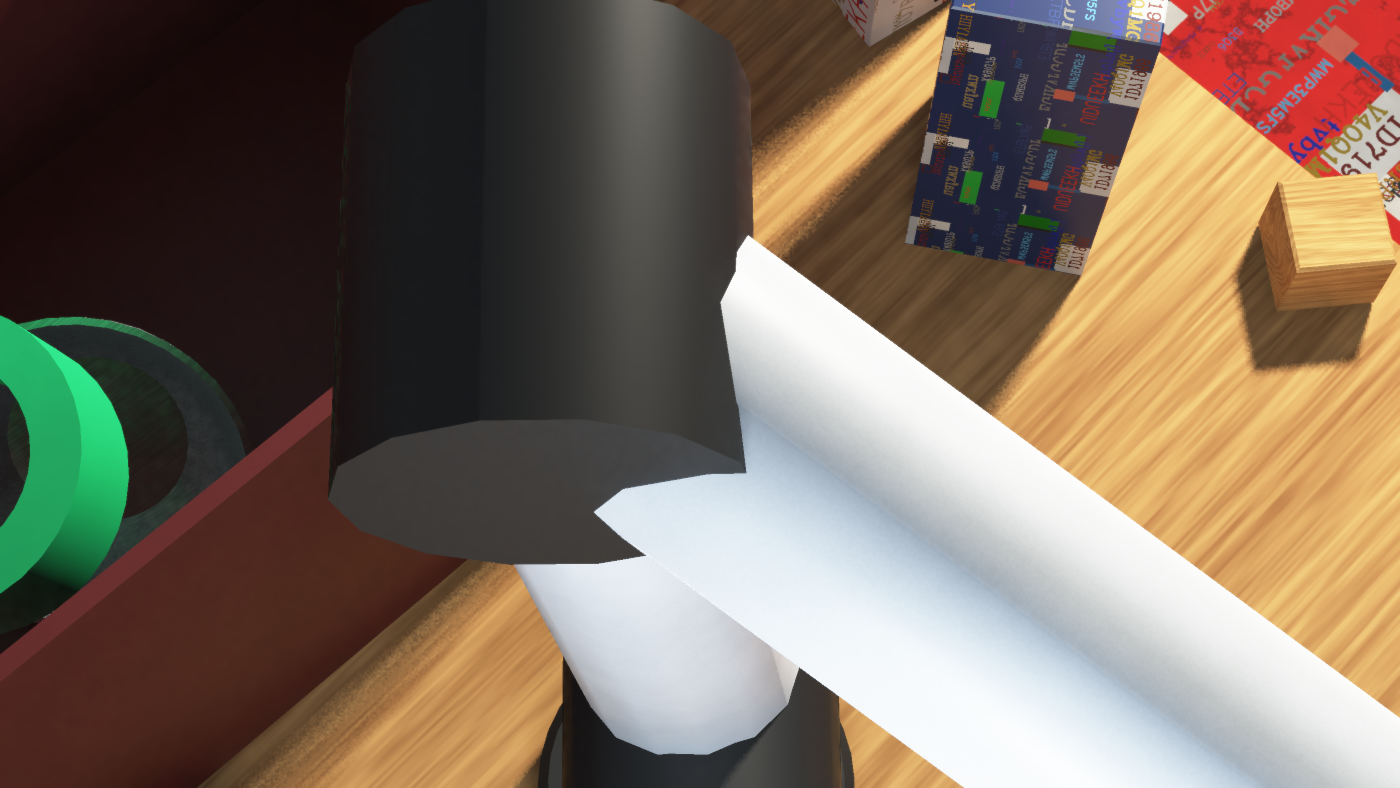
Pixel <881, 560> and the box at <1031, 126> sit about 48.0 cm from each other.
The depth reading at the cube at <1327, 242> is 107.0 cm.
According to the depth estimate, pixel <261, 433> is 107.4 cm from the camera.
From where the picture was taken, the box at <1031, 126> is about 100.0 cm away.
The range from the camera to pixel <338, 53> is 114.1 cm.
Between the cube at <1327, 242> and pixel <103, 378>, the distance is 49.1 cm.
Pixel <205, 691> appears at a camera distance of 94.9 cm.
